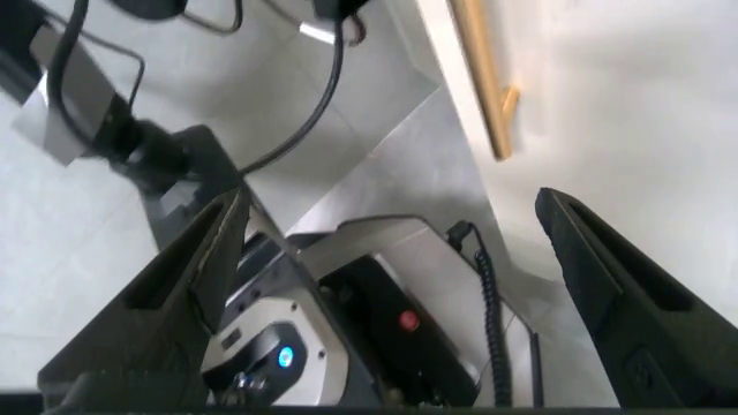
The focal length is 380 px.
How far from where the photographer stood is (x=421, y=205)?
0.928 meters

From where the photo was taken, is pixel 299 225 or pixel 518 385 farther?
pixel 299 225

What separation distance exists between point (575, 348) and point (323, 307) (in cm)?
50.0

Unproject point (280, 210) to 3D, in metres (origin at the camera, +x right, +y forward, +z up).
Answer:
(-0.245, 1.055, -0.007)

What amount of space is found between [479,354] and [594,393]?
0.250 m

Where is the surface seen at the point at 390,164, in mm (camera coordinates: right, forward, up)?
(58, 1002, 115)

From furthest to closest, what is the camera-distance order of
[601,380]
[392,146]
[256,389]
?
[392,146] > [601,380] > [256,389]

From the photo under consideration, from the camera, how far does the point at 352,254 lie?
0.726 meters

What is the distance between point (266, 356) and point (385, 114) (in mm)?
659

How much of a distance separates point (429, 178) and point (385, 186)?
0.403 feet

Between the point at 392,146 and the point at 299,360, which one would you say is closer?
the point at 299,360

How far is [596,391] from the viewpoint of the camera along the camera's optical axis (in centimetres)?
64.2

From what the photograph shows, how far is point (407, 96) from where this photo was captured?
937 mm

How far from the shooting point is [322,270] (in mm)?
735

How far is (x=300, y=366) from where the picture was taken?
429 mm

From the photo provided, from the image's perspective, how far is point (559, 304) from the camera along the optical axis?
71.2cm

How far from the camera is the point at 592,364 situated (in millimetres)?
659

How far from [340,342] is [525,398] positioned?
11.65 inches

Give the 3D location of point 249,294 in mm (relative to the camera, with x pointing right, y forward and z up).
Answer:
(-153, 486, -112)

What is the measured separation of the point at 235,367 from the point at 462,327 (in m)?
0.339

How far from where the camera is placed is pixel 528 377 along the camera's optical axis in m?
0.540

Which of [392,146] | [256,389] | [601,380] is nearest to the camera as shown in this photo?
[256,389]

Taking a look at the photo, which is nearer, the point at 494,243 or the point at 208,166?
the point at 208,166
